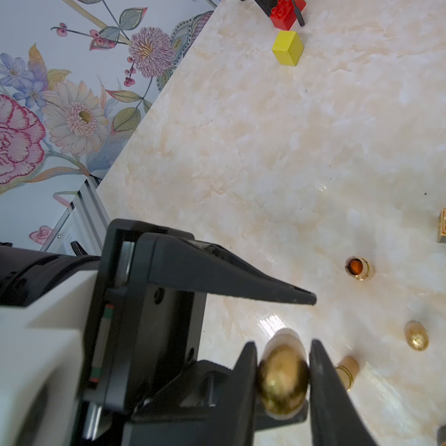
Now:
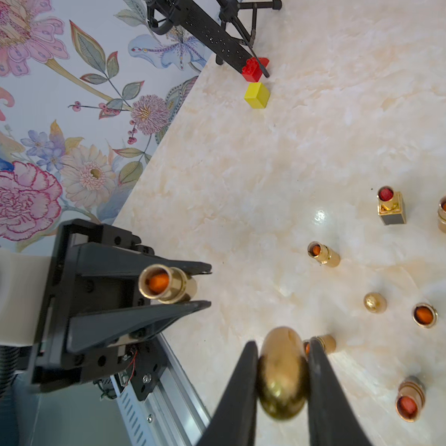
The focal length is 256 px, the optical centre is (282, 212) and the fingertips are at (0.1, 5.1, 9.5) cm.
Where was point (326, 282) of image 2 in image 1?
[355, 295]
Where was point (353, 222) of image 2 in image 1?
[396, 230]
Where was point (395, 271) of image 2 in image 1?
[443, 301]
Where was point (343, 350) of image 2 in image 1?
[367, 378]
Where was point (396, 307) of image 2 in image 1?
[440, 343]
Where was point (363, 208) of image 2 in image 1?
[411, 216]
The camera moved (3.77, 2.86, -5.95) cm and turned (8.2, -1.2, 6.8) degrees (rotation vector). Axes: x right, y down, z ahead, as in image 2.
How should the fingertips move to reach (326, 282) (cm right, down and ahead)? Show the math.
In image 1: (355, 295)
Lens distortion: small
Corrected for the turn = (355, 295) rotated by (-8.2, 1.2, -6.8) degrees = (377, 328)
Parallax in x = 377 − 326 = 51 px
Pixels from centre = 377 − 282 = 95 px
Depth = (focal length × move right − pixels from centre × move ahead) / parallax = (256 × 3.77 − 95 × (-5.95)) / 51 = (965.12 − (-565.25)) / 51 = 1530.37 / 51 = 30.0 cm
Right of the camera ≈ 5.2 cm
Down from the camera ≈ 7.6 cm
Offset = (right, down, depth) − fingertips = (5.2, 7.6, 30.0) − (0.1, 5.1, 9.5) = (5.1, 2.5, 20.5) cm
If I closed now, would that point be between the fingertips? no
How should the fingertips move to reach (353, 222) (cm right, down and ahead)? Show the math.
In image 1: (396, 230)
Lens distortion: small
Corrected for the turn = (396, 230) rotated by (-8.2, 1.2, -6.8) degrees = (408, 253)
Parallax in x = 408 − 353 = 55 px
Pixels from centre = 408 − 282 = 126 px
Depth = (focal length × move right − pixels from centre × move ahead) / parallax = (256 × 3.77 − 126 × (-5.95)) / 55 = (965.12 − (-749.7)) / 55 = 1714.82 / 55 = 31.2 cm
Right of the camera = (x − centre x) × depth / focal length = (353 − 282) × 31.2 / 256 = 8.7 cm
Down from the camera = (y − centre y) × depth / focal length = (222 − 212) × 31.2 / 256 = 1.2 cm
Offset = (right, down, depth) − fingertips = (8.7, 1.2, 31.2) − (0.1, 5.1, 9.5) = (8.6, -3.9, 21.7) cm
If I closed now, would that point be between the fingertips? no
